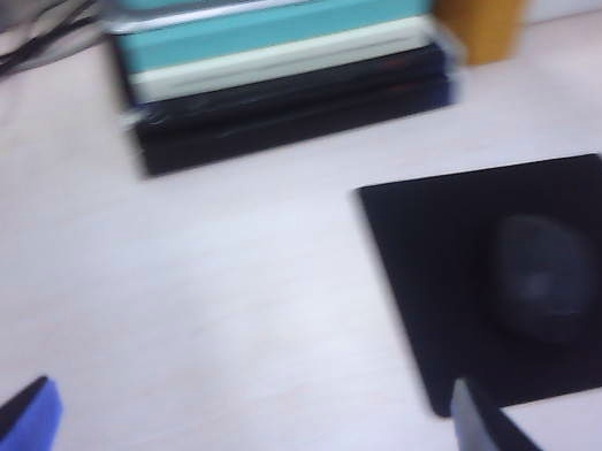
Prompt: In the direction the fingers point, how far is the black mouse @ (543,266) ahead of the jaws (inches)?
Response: roughly 7.9 inches

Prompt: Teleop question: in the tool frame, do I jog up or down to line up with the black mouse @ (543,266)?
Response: down

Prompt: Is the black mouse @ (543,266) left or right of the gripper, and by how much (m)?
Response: 0.159 metres right

